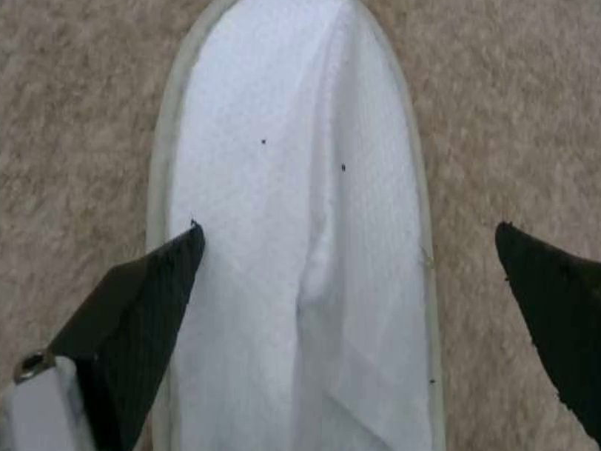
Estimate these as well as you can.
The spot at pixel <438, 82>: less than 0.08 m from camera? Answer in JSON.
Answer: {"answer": false}
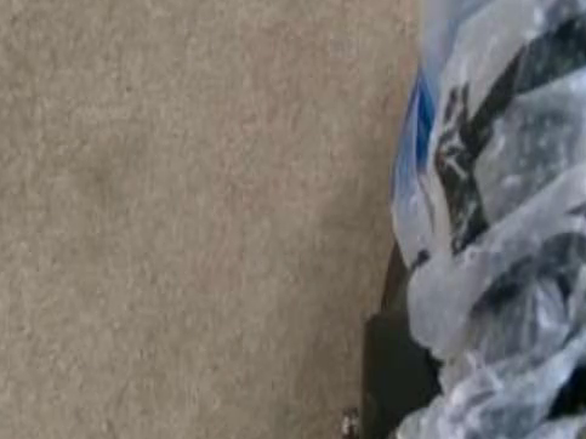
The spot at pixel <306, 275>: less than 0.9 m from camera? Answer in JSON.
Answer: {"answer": true}
